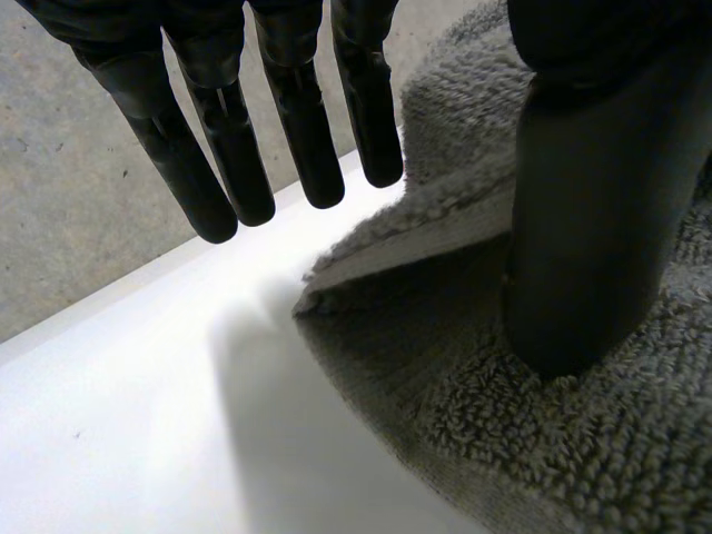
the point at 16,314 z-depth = 475 mm.
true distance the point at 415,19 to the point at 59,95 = 431 mm.
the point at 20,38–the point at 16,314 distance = 285 mm.
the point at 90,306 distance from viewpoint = 424 mm.
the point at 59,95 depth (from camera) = 449 mm.
